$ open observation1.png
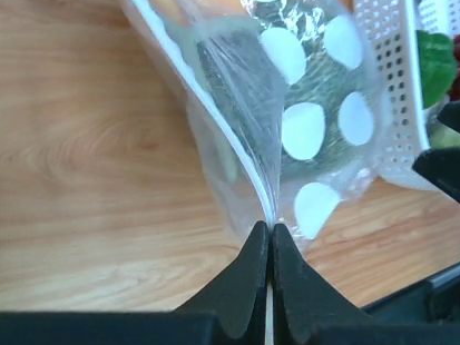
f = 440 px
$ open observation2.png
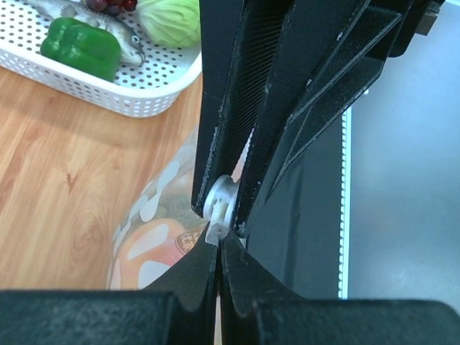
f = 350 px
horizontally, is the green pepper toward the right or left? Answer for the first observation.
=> right
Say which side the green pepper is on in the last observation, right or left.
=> left
